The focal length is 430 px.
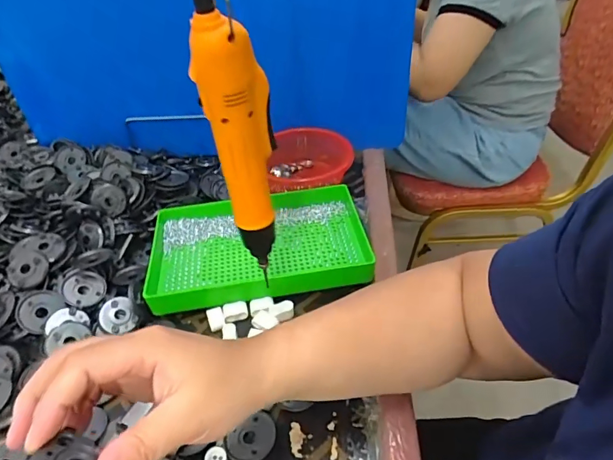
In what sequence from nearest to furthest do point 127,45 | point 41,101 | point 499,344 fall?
1. point 499,344
2. point 127,45
3. point 41,101

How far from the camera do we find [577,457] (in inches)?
8.93

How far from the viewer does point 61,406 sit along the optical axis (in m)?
0.224

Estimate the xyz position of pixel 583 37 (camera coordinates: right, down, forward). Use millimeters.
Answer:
(690, -481, 1072)

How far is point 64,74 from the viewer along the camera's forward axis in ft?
2.016

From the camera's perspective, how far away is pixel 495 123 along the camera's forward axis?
0.946 meters

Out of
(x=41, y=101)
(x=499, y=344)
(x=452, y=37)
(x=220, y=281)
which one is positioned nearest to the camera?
(x=499, y=344)

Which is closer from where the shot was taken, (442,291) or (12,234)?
(442,291)

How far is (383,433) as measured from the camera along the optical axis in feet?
1.186

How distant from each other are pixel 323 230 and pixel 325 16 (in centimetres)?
27.3

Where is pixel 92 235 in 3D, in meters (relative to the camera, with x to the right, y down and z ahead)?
(-0.249, 0.006, 0.503)

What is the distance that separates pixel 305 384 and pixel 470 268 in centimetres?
19.7

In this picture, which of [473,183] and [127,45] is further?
[473,183]

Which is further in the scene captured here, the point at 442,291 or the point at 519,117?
the point at 519,117

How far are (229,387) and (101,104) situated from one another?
543 mm

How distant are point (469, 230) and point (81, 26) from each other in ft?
2.984

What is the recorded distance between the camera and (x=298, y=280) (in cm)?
45.9

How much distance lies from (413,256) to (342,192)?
61.9cm

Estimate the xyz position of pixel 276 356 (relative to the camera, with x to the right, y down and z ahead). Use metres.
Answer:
(-0.020, 0.084, 0.293)

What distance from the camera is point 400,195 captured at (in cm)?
107.7

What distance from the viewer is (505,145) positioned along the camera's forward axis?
3.208 ft

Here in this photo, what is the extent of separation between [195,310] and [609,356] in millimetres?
364

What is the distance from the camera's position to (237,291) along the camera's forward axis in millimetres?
457
